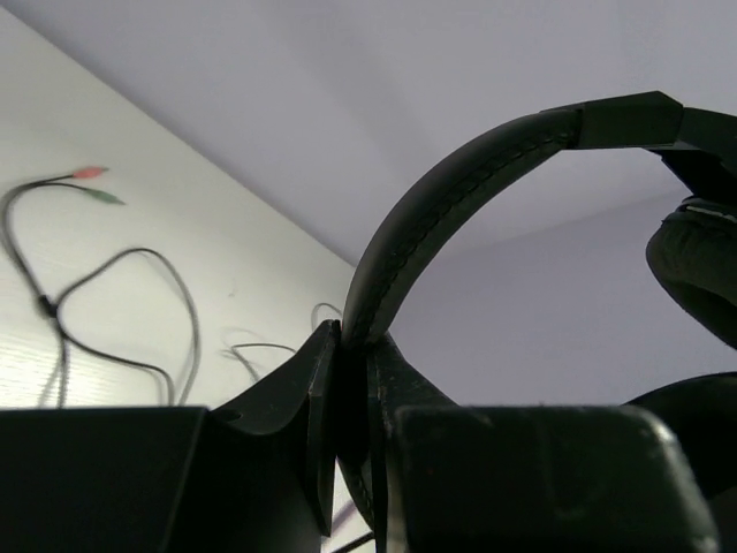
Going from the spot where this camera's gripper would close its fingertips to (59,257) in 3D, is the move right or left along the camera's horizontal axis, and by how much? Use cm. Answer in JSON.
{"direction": "left", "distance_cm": 28.9}

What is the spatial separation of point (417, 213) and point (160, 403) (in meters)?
0.466

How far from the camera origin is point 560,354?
2.786ft

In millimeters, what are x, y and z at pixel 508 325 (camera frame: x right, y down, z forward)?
(277, 86, 915)

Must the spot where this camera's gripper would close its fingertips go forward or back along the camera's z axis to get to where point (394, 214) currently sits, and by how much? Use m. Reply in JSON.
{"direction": "back", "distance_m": 0.036}

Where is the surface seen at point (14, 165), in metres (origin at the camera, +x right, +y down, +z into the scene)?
(-0.325, -0.107, 0.405)

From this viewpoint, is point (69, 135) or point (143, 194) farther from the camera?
point (143, 194)

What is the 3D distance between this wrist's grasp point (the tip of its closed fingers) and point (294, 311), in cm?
62.4

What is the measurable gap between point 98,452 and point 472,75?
2.031 feet

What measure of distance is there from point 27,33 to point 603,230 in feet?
3.035

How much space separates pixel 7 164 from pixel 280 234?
1.365 feet

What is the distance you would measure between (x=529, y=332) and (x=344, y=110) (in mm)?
559

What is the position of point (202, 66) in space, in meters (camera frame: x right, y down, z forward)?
(-0.199, -0.253, 0.523)

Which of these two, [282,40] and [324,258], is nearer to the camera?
[282,40]

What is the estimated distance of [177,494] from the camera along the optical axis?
3.2 centimetres

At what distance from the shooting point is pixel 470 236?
0.942m

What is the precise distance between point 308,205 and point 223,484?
2.543 feet

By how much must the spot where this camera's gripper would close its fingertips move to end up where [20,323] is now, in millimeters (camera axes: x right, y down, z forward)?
(-292, 18, 227)

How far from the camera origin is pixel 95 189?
1.552ft

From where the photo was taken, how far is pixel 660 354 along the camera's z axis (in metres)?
0.768

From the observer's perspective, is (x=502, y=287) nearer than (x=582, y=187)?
No

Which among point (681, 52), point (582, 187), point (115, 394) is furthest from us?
point (582, 187)

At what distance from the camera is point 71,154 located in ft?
1.505

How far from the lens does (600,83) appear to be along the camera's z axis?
1.945ft

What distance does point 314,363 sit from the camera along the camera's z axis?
0.103 meters

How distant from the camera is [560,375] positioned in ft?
2.749

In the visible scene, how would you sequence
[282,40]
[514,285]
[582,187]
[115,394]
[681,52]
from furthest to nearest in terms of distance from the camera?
1. [514,285]
2. [582,187]
3. [681,52]
4. [282,40]
5. [115,394]
